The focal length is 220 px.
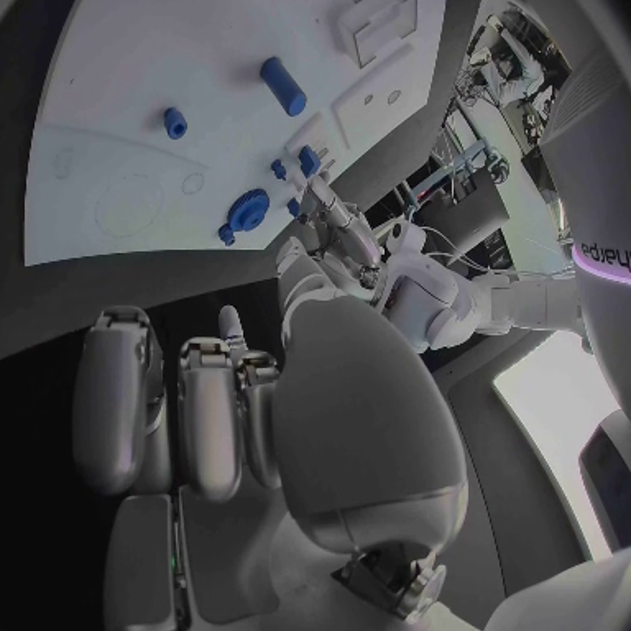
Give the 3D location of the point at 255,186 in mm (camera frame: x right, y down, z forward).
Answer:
(-71, -128, 249)

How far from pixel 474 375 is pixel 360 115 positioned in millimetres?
2594

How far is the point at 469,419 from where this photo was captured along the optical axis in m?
1.684

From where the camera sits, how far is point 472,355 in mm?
2320

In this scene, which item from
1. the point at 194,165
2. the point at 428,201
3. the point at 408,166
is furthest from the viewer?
the point at 428,201

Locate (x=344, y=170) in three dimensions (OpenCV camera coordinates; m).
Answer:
(0.054, -0.204, 0.359)

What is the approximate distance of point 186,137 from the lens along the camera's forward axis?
12.1 cm

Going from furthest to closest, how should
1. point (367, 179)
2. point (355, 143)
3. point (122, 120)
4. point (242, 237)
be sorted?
1. point (367, 179)
2. point (242, 237)
3. point (355, 143)
4. point (122, 120)

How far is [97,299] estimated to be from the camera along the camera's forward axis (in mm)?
182

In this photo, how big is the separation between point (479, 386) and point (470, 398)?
17.8cm

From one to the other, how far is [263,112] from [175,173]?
0.279 ft

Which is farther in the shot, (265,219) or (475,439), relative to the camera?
(475,439)

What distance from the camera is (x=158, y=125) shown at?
3.80 inches

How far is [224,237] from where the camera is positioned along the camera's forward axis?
0.272 meters

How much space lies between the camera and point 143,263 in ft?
0.691

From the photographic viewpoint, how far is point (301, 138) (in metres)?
0.215

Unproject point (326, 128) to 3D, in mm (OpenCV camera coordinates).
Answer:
(16, -174, 225)

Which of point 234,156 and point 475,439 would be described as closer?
point 234,156

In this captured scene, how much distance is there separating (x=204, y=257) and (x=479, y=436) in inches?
85.97

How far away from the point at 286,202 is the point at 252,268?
0.197 meters

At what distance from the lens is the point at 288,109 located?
11.7cm

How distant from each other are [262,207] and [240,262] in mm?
173

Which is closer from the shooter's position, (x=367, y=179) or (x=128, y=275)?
(x=128, y=275)
